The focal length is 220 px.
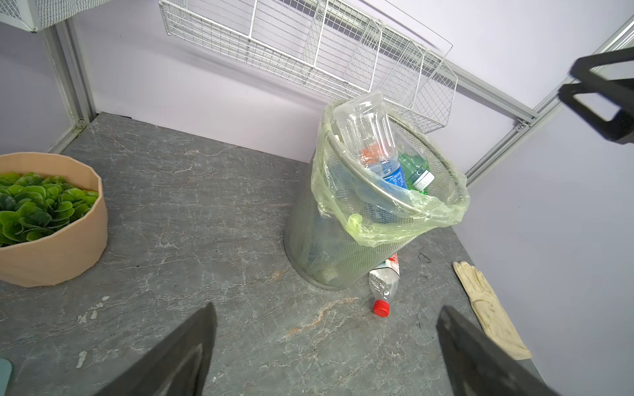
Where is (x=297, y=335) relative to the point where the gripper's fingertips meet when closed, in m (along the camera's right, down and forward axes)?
(-0.041, 0.183, 0.302)

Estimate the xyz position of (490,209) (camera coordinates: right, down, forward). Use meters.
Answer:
(0.611, 0.048, 0.805)

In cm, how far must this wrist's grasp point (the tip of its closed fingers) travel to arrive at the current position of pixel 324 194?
23.5

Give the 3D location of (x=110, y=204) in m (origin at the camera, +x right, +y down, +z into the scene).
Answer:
(-0.385, 0.017, 0.407)

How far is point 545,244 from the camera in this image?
0.650m

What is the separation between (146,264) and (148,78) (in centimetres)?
39.6

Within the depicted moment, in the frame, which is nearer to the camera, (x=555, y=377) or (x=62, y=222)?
(x=62, y=222)

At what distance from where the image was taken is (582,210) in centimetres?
59.5

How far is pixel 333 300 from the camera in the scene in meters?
0.465

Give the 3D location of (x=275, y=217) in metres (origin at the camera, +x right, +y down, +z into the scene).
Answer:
(-0.109, 0.051, 0.539)

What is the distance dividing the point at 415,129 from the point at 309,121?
30.3 cm

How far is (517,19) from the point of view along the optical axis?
1.734ft

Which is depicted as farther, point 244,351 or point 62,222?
point 244,351

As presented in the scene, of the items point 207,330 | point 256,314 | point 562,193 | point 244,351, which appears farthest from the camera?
point 562,193

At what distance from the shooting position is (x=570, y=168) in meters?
0.634

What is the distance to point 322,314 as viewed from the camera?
0.438 metres

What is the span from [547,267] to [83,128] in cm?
123.7

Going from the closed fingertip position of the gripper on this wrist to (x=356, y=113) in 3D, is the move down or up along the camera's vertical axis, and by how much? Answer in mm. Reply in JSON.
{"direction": "up", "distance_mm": 162}

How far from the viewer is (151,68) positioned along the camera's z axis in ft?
1.626

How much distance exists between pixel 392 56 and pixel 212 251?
583 mm

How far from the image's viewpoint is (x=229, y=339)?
352mm

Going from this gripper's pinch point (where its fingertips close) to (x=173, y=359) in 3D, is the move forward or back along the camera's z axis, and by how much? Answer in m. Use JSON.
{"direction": "back", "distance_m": 0.022}

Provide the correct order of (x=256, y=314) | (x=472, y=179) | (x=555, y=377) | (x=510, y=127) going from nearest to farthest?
(x=256, y=314) < (x=555, y=377) < (x=510, y=127) < (x=472, y=179)

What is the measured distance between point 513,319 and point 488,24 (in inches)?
30.35

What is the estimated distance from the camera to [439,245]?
29.32 inches

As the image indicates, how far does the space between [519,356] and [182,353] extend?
0.814m

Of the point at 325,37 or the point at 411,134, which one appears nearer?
the point at 411,134
